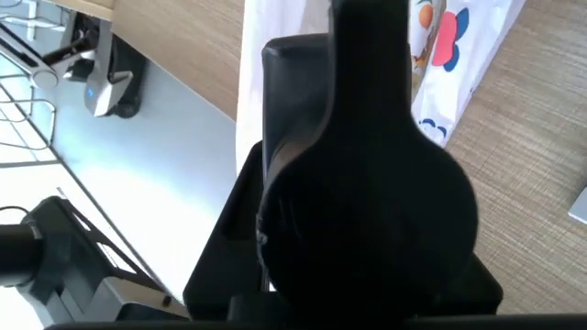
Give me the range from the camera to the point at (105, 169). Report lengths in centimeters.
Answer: 210.9
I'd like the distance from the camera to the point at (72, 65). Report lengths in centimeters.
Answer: 163.9
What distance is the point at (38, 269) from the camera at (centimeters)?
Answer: 40.7
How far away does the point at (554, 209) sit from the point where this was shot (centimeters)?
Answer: 21.6
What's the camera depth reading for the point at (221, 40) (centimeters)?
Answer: 37.6
